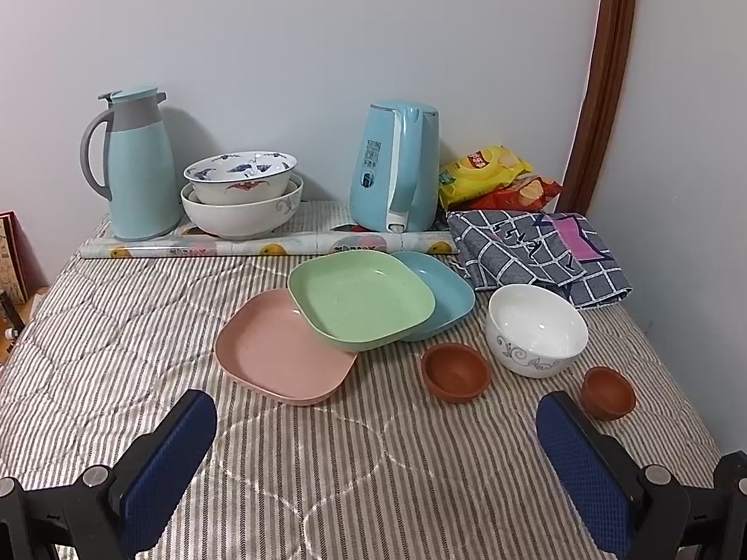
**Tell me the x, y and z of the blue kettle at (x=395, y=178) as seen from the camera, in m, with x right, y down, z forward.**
(0.026, -0.150, 0.533)

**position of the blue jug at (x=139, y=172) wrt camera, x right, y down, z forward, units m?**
(-0.361, -0.168, 0.483)

